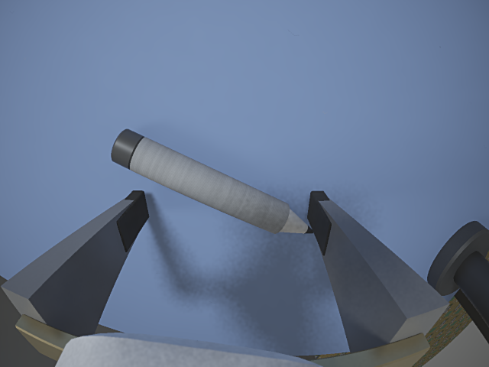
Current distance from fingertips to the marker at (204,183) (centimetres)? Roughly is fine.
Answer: About 2 centimetres from the marker at (204,183).
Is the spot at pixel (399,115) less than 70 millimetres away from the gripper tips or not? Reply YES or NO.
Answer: NO
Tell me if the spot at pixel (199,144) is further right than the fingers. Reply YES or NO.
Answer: NO
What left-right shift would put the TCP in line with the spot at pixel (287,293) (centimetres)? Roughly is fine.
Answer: 4 centimetres right, roughly.
